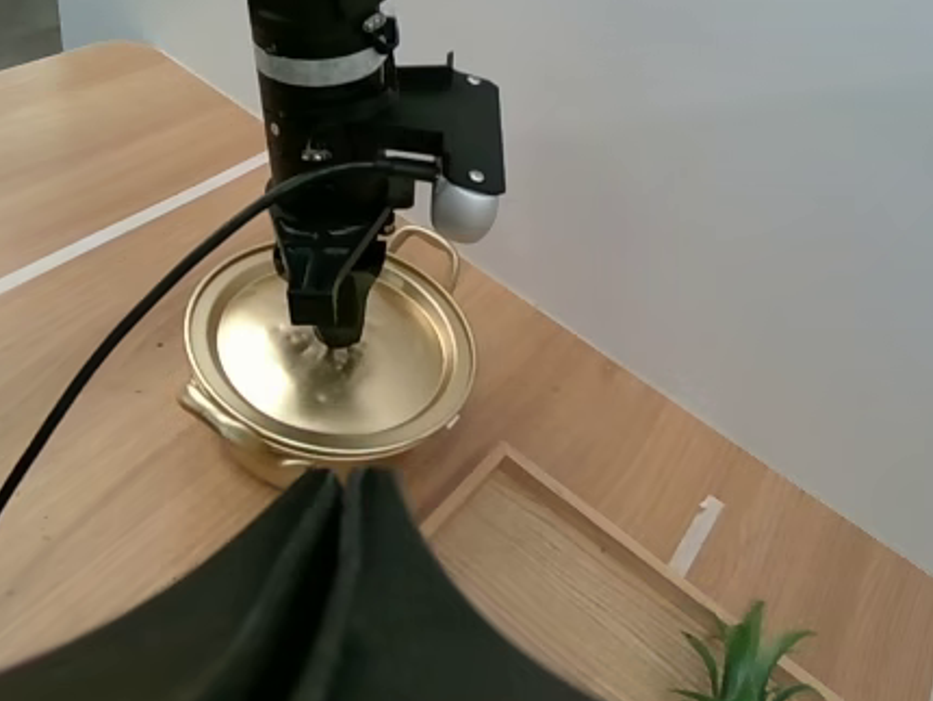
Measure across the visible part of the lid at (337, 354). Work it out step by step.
Actual size ≈ 16.4 cm
Endpoints: (188, 344), (474, 365)
Size in pixels = √((474 - 188)² + (365 - 344)²) = 287 px
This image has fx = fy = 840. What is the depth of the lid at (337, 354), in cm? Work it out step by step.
Depth = focal length · actual size / size in pixels = 840 · 16.4 / 287 = 48.0 cm
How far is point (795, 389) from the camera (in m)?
0.561
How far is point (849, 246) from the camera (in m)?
0.496
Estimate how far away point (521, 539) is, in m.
0.498
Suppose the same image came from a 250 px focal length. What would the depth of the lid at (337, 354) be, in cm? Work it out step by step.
Depth = focal length · actual size / size in pixels = 250 · 16.4 / 287 = 14.3 cm
